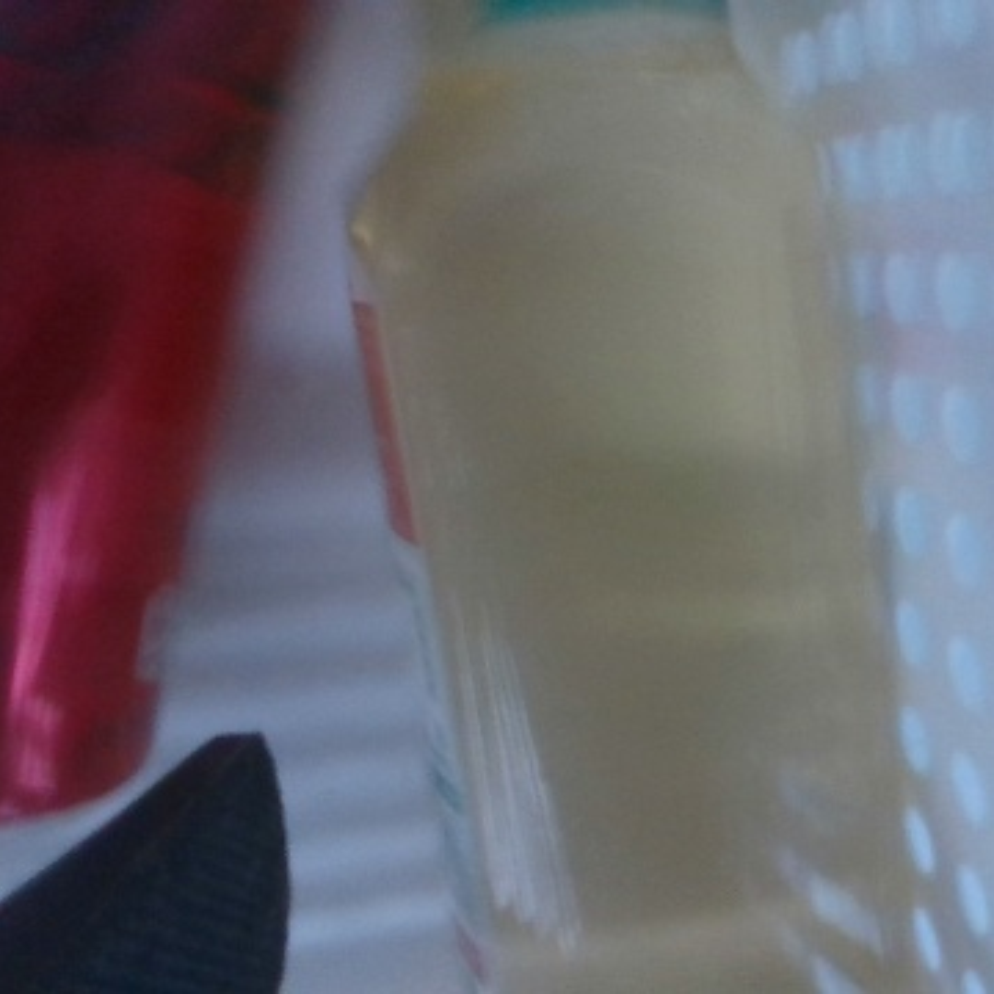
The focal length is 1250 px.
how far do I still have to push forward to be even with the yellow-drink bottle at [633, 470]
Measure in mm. 82mm.
